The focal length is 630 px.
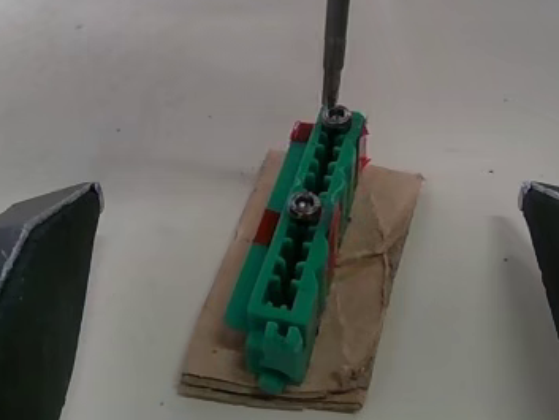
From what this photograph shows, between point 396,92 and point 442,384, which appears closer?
point 442,384

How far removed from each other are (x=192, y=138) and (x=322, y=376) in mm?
58

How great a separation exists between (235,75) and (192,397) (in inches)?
2.98

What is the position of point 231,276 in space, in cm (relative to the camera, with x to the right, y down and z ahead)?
(-0.8, 1.1, 10.5)

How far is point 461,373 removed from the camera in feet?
0.310

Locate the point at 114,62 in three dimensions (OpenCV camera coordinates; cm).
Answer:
(-4.0, -3.6, 14.8)

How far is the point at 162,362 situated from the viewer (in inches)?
3.84

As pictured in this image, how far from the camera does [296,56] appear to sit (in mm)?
145

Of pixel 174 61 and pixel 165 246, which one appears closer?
pixel 165 246

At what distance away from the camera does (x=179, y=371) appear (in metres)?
0.096

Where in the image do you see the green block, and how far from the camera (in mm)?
(300, 248), 99 mm

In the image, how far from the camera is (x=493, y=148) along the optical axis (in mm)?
123

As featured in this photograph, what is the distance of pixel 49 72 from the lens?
5.79 inches

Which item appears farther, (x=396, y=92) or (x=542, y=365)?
(x=396, y=92)

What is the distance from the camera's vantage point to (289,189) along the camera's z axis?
0.346 ft

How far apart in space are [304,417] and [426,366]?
20 mm

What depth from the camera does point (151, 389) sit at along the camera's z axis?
95 mm

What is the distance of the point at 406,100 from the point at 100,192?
66 millimetres
